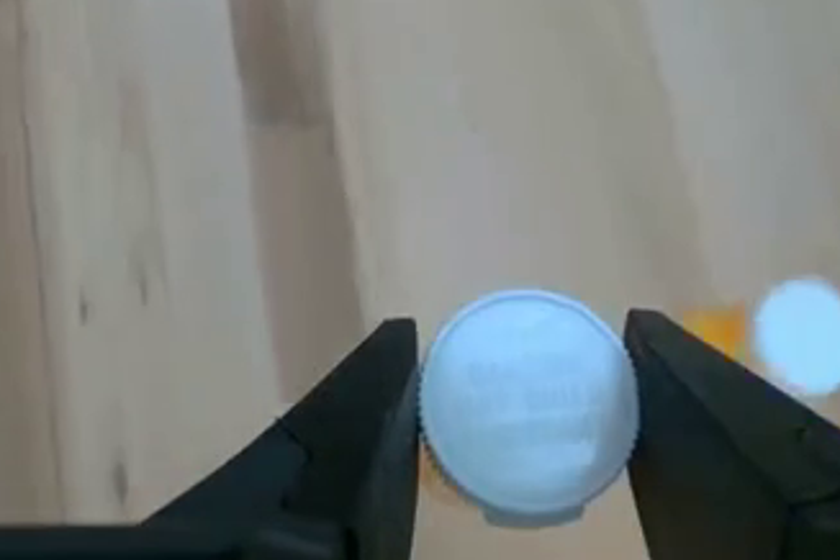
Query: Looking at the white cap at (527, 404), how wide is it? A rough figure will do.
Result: 26 millimetres.
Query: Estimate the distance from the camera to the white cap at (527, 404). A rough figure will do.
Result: 95 millimetres.
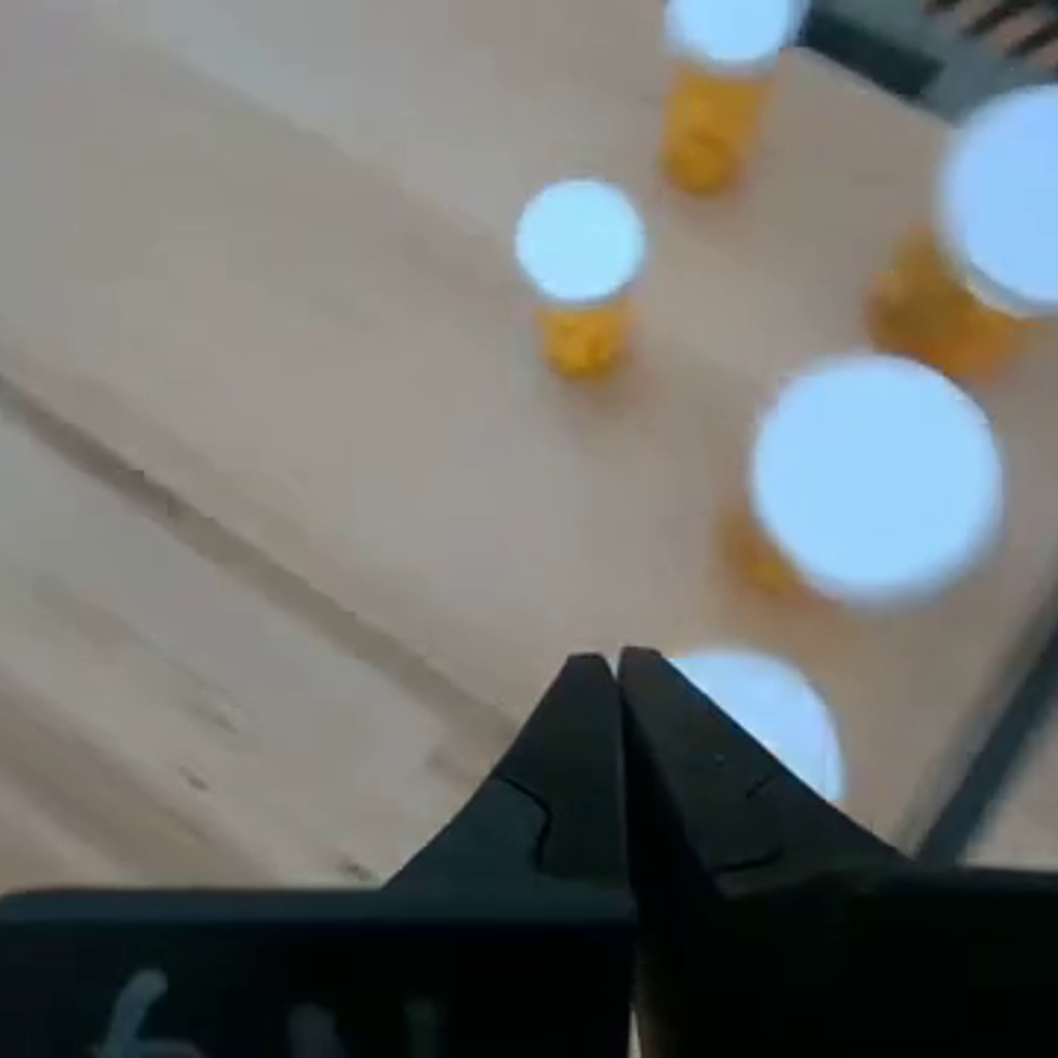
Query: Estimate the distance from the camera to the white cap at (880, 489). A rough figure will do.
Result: 176 millimetres.
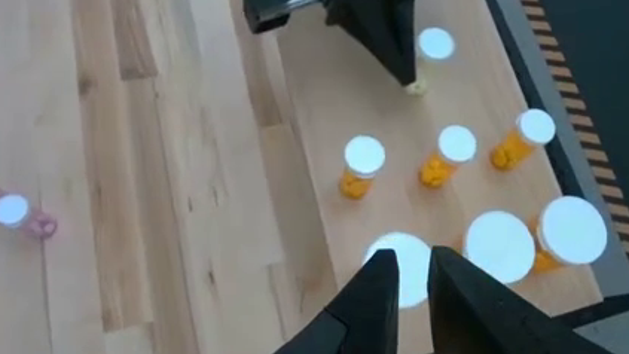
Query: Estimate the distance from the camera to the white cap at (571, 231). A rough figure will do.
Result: 310 millimetres.
